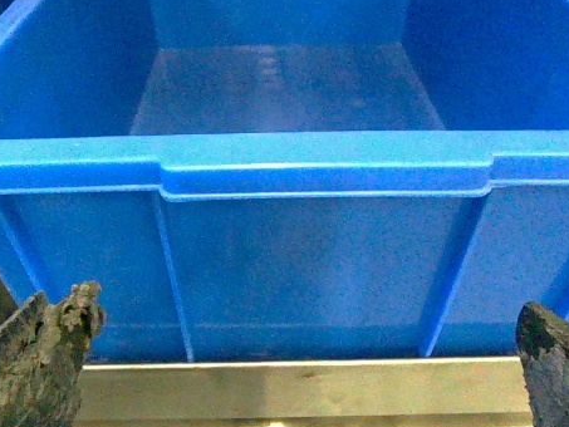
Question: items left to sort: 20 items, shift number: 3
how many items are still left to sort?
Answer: there are 20 items left to sort.

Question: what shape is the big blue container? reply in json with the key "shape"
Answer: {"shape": "rectangular"}

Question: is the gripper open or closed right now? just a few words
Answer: it's open

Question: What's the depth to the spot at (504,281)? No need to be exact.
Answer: 10 inches.

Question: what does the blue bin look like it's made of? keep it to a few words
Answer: looks like plastic

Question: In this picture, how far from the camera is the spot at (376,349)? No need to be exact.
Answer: 11 inches.

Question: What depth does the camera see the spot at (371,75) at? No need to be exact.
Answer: 23 inches.

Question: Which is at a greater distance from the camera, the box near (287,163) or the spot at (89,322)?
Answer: The box near (287,163).

